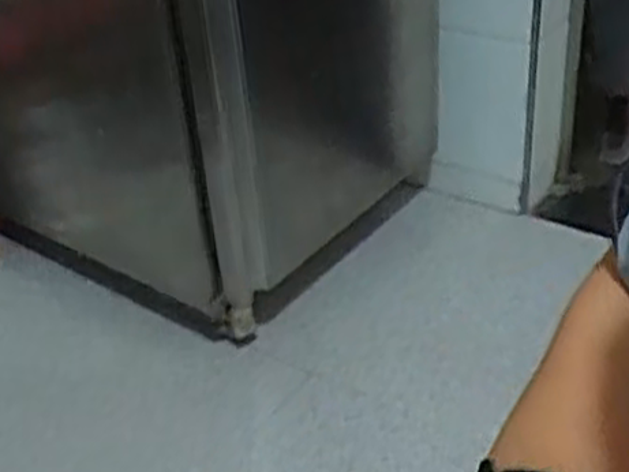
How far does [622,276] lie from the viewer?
0.419 m

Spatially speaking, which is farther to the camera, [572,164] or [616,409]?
[572,164]

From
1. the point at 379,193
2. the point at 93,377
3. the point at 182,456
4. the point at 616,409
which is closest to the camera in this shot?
the point at 616,409

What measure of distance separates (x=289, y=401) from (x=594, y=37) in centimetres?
87.3

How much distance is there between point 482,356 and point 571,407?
1.295 meters

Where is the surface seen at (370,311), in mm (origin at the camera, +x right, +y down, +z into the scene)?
(101, 137, 1742)

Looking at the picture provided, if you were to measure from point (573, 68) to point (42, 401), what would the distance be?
1119 mm

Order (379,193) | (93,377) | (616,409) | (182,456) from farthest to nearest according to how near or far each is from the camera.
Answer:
(379,193)
(93,377)
(182,456)
(616,409)

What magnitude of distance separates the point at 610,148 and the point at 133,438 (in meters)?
1.143

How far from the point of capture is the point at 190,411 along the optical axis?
158.1cm

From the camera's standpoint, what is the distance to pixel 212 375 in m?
1.653

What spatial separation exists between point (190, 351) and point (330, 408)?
0.902 feet

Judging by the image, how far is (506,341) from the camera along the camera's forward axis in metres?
1.701

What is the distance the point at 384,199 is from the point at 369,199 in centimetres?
5.4

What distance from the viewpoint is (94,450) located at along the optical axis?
4.954ft

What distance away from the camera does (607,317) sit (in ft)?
1.355

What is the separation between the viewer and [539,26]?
63.85 inches

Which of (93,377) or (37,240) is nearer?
(93,377)

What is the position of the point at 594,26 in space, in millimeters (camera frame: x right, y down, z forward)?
(512, -384, 1777)

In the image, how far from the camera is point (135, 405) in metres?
1.592

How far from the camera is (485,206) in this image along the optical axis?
1956mm

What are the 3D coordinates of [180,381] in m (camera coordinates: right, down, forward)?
(-0.229, 0.249, 1.639)

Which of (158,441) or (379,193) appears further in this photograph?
(379,193)
